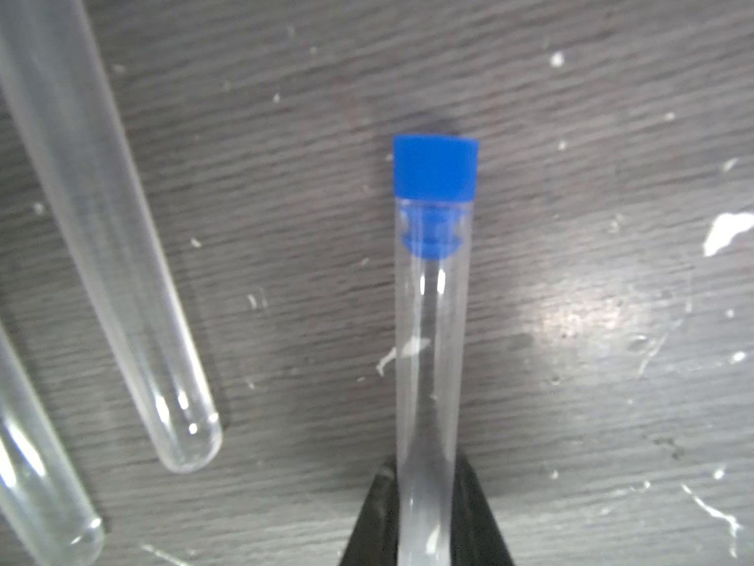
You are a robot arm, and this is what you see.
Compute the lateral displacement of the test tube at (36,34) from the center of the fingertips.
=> Left 7.2 cm.
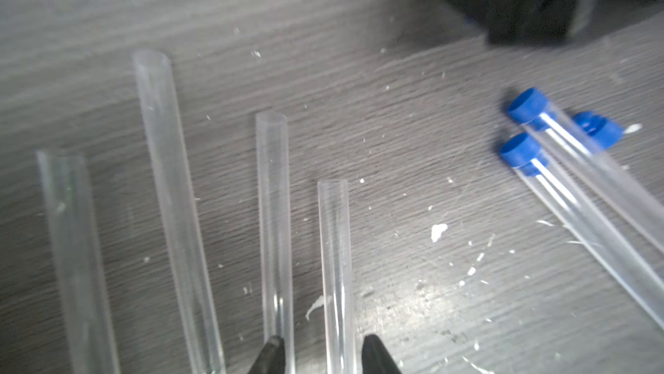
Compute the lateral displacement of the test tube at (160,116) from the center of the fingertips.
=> Left 7.8 cm.
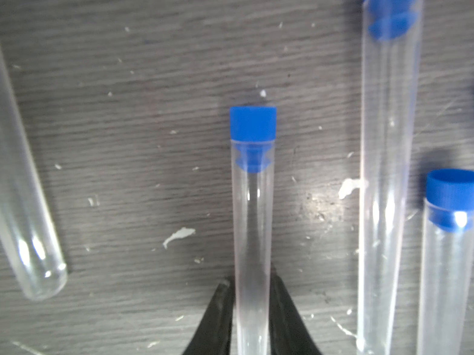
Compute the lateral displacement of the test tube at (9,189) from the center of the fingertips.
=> Left 9.3 cm.
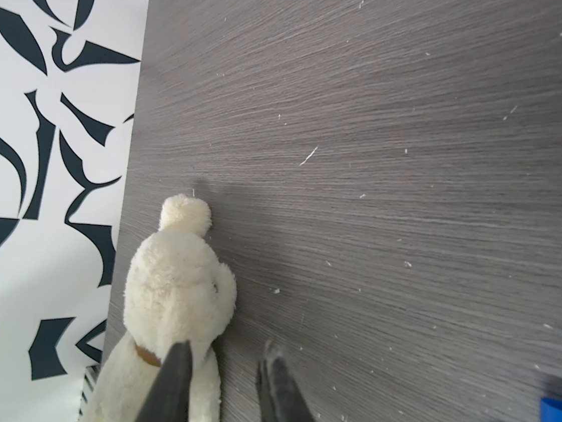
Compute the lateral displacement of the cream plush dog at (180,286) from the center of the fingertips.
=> Left 4.7 cm.
